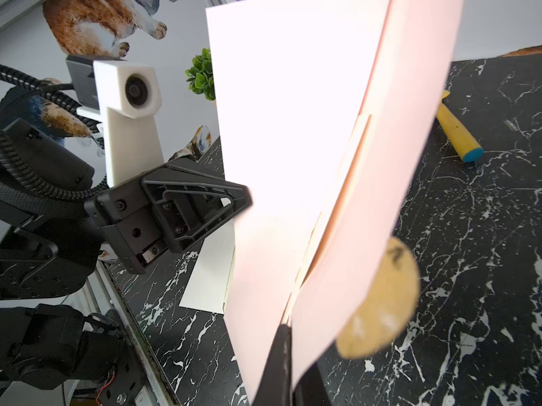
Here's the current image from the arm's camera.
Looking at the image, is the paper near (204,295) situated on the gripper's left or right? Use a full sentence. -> Horizontally, the paper near (204,295) is offset from the gripper to the left.
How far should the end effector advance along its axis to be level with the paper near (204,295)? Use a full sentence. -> Along the gripper's pointing direction, the paper near (204,295) lies ahead of the fingertips by 226 mm.
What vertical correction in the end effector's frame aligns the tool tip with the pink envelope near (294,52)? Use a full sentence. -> In the gripper's frame, the vertical correction needed to align with the pink envelope near (294,52) is 102 mm up.
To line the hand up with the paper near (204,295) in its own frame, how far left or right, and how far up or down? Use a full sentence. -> The in-plane displacement from the gripper axis to the paper near (204,295) amounts to 157 mm left and 220 mm down.
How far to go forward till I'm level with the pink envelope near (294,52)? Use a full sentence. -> Along the tool axis, the pink envelope near (294,52) sits beyond the tool tip by 82 mm.
